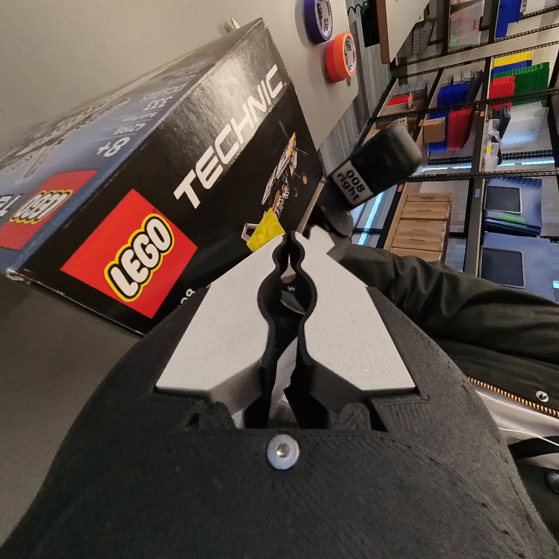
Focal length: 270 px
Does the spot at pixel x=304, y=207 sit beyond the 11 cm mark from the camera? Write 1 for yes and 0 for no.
1
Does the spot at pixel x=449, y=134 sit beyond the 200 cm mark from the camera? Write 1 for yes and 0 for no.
1
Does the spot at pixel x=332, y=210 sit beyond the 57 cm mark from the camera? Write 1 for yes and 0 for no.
0
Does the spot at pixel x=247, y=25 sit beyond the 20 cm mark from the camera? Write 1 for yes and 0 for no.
0
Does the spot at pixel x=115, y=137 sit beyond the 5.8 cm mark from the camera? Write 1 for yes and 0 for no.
1
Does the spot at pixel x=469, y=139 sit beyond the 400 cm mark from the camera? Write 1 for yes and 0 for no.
0
